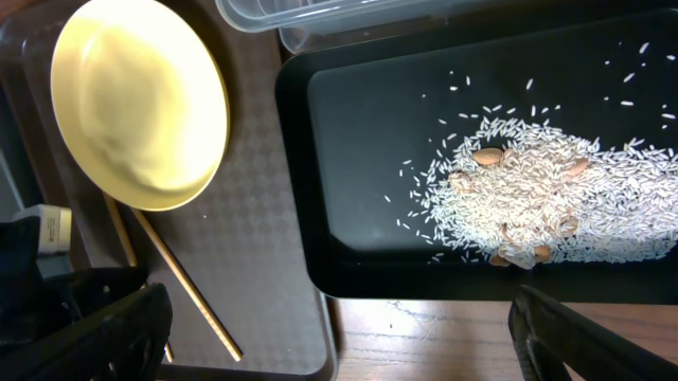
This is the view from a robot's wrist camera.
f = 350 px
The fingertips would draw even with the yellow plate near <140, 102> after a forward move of 24.8 cm.
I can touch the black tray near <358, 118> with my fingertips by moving 1.6 cm right, 1.0 cm up and 19.8 cm forward.
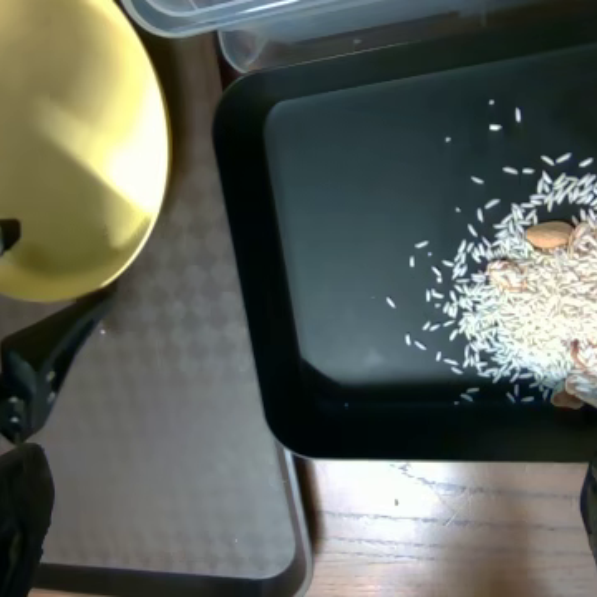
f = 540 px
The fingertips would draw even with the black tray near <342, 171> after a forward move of 19.8 cm.
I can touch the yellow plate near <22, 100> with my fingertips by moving 16.4 cm left, 4.7 cm up and 24.6 cm forward.
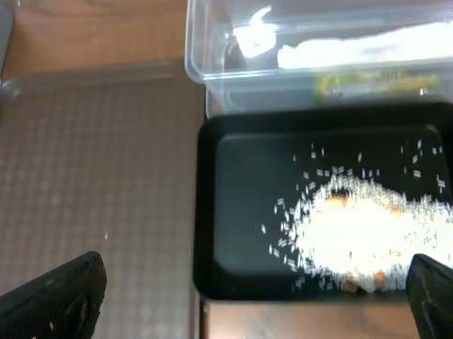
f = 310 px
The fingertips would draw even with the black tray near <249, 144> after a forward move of 26.1 cm.
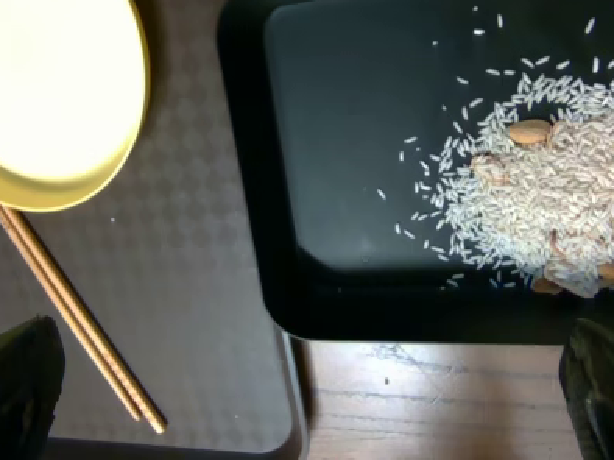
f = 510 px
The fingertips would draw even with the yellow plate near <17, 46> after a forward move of 24.8 cm.
